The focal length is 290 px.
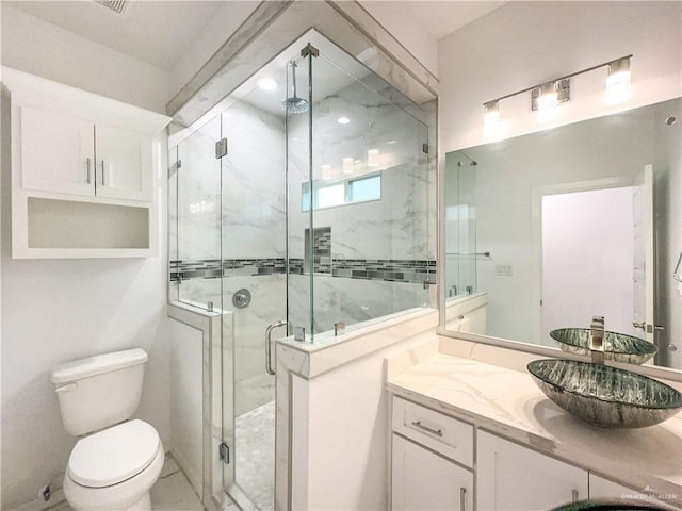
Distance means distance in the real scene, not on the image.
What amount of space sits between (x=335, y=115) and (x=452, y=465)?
197 cm

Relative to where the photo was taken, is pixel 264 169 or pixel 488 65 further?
pixel 264 169

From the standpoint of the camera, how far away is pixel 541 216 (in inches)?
58.0

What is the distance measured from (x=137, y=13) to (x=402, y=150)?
1699 mm

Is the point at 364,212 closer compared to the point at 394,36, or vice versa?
the point at 394,36

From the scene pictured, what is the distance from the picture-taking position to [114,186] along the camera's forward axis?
1.70 m

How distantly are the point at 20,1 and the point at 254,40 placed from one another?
1.33 metres

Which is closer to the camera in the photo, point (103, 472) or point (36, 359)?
point (103, 472)

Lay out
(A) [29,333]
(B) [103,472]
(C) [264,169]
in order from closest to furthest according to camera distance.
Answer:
(B) [103,472]
(A) [29,333]
(C) [264,169]

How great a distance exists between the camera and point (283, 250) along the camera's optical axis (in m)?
2.47

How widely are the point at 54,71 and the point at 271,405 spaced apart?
104 inches

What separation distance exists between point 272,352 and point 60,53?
2.15 metres

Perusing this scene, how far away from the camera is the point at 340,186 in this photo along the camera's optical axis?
2168 mm

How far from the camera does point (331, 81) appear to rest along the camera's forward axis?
61.8 inches

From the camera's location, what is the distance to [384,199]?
2.09m

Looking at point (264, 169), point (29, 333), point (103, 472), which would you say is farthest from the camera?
point (264, 169)

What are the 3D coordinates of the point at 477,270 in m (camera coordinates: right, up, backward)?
(0.80, -0.09, -1.69)

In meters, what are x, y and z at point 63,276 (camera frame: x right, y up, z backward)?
(-1.63, -0.12, -1.69)

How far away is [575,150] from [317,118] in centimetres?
125

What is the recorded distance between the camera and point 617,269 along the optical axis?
1.28m

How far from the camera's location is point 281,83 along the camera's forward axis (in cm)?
162

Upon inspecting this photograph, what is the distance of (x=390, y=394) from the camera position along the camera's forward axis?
140cm

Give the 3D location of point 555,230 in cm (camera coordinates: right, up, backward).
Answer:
(107, 12, -144)
